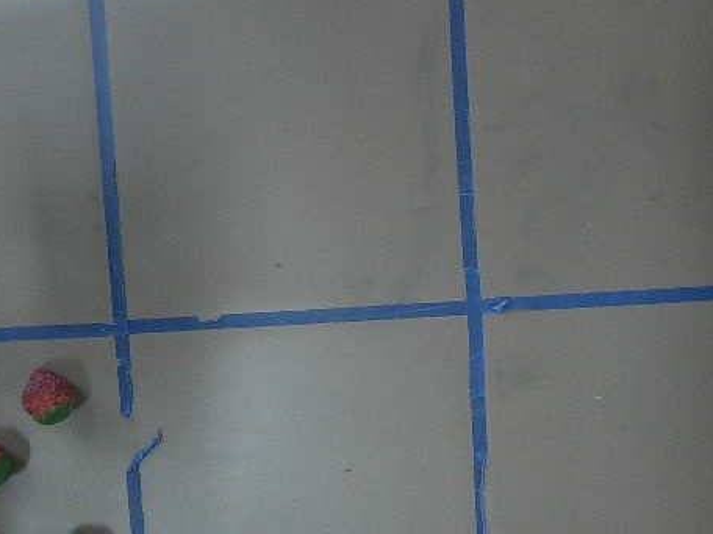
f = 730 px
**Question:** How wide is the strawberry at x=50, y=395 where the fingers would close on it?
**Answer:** ~3.5 cm

